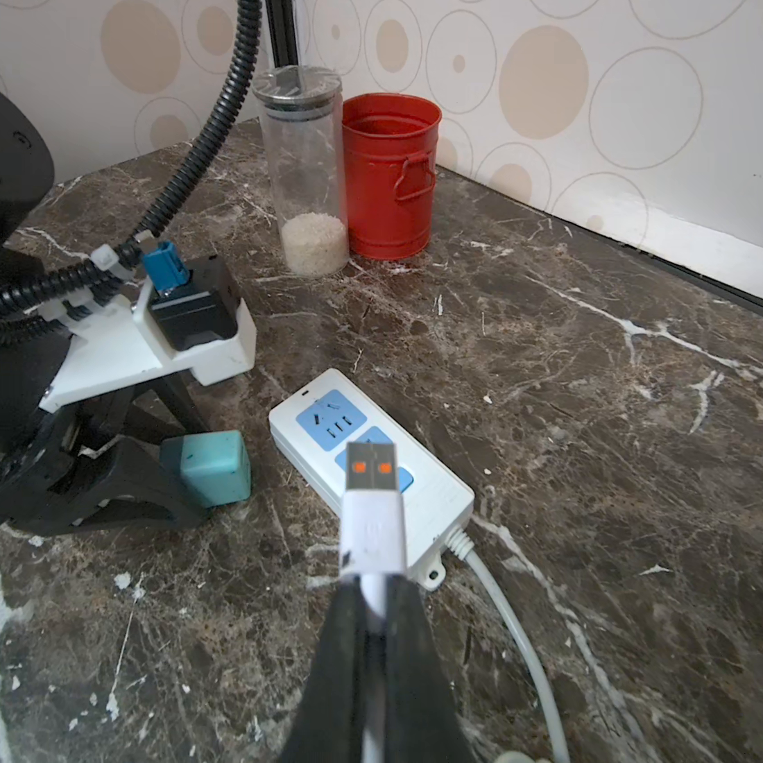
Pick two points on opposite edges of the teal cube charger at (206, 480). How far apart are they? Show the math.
Real size ≈ 4.1 cm
Edges: (201, 433), (210, 507)
Apparent size = √((210 − 201)² + (507 − 433)²) = 75 px
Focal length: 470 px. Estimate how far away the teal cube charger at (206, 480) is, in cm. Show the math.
Distance = focal length × real size / apparent size = 470 × 4.1 / 75 = 25.7 cm
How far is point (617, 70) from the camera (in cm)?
46.1
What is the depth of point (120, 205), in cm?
54.0
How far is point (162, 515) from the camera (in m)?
0.258
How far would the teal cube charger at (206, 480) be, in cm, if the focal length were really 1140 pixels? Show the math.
Distance = focal length × real size / apparent size = 1140 × 4.1 / 75 = 62.3 cm
